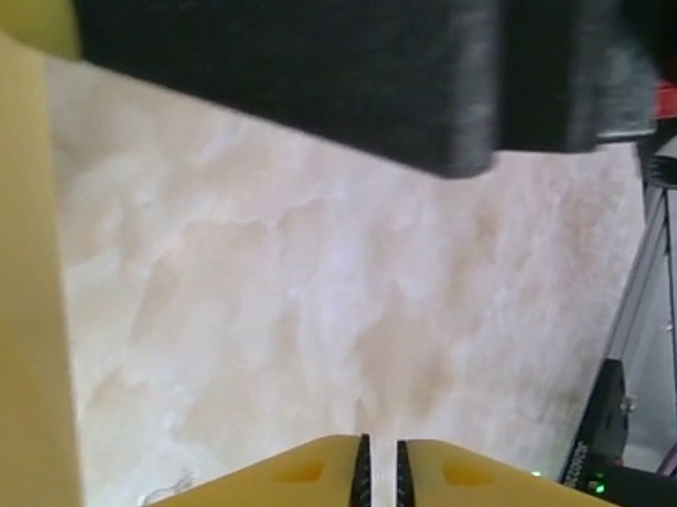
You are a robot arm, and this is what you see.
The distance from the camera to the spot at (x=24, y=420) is 12 centimetres.
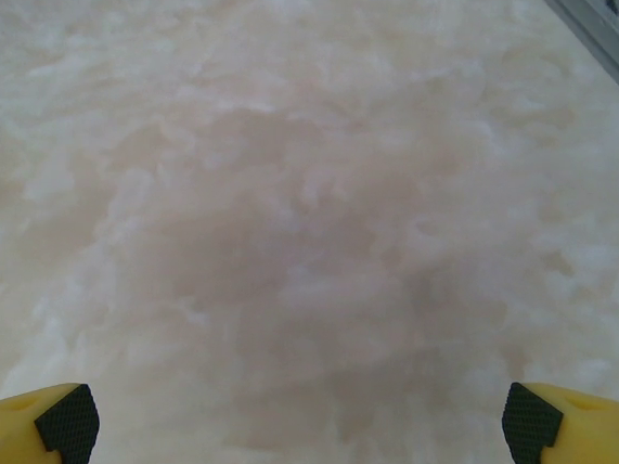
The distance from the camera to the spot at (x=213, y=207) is 21 centimetres.
